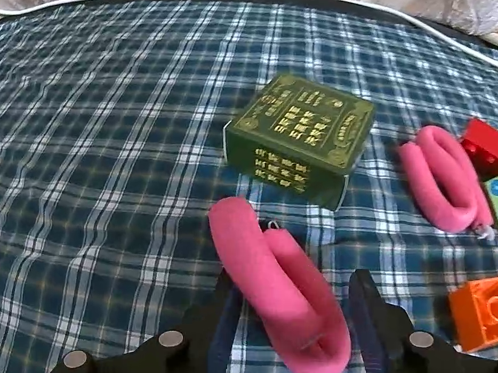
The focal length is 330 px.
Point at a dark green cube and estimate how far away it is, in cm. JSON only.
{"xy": [299, 138], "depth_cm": 16.0}
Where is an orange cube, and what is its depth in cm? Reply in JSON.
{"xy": [489, 314], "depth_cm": 12.4}
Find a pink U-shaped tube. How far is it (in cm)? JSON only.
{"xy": [296, 307], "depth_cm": 9.8}
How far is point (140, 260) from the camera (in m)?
0.141
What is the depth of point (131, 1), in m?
0.337
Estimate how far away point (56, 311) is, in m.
0.117
